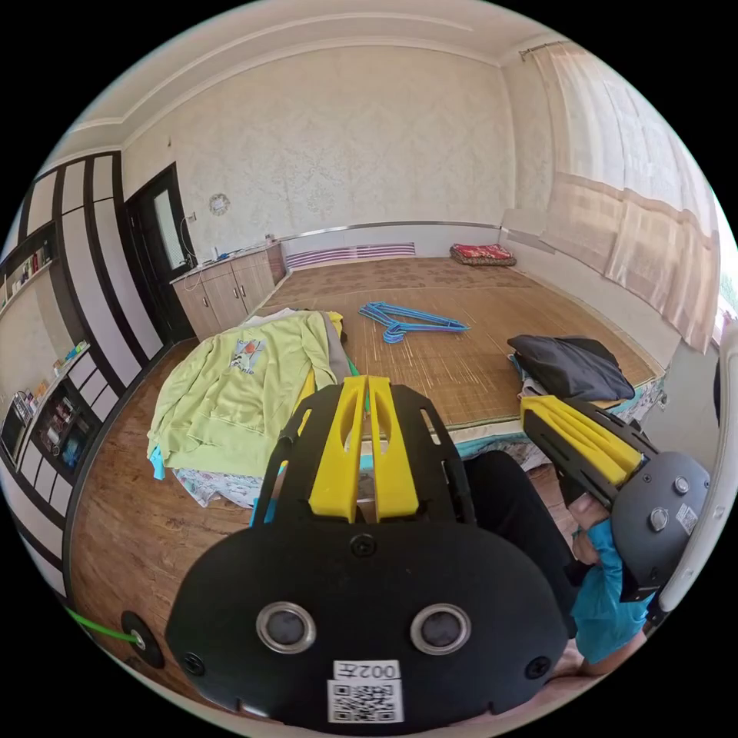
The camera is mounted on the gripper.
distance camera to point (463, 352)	0.685 metres.
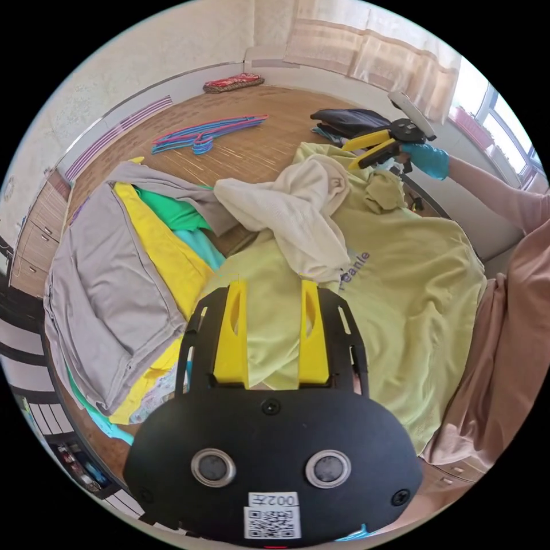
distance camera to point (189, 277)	0.226 metres.
